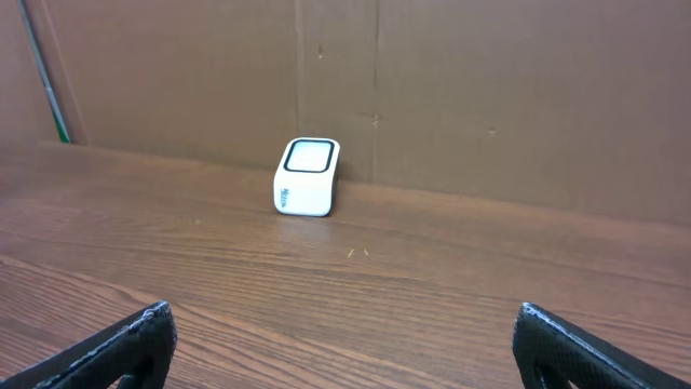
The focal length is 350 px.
Do you think the spot at x=486, y=374 or the spot at x=524, y=242 is closer to the camera? spot at x=486, y=374
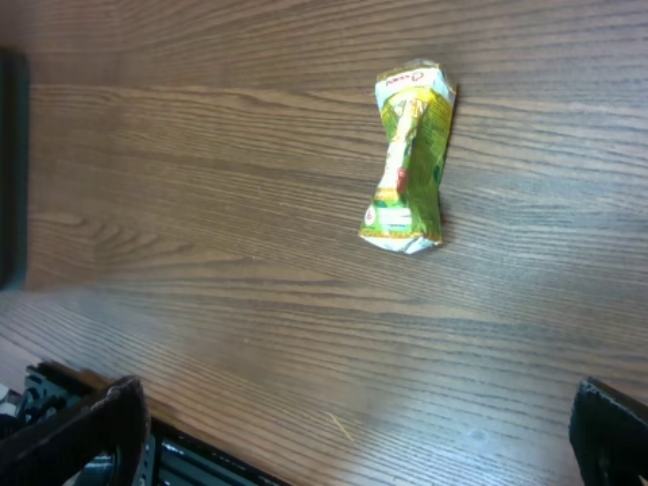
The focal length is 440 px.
Do you think the spot at x=290, y=246 or the spot at x=30, y=375 is closer to the camera? spot at x=290, y=246
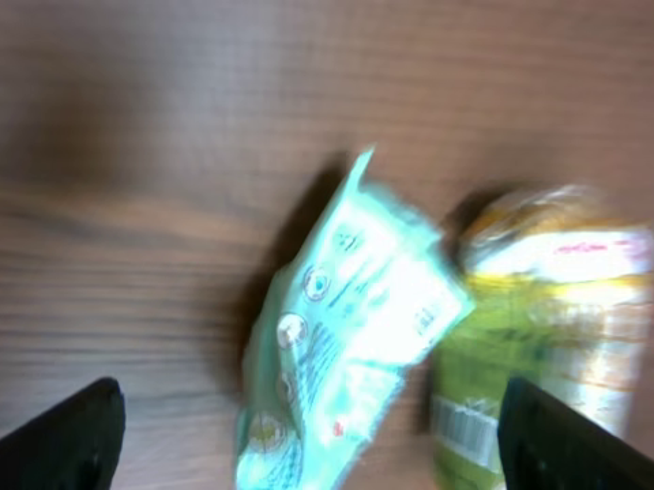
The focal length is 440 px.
Do you think the spot at x=101, y=93 or the spot at x=406, y=453 is closer to the camera? spot at x=101, y=93
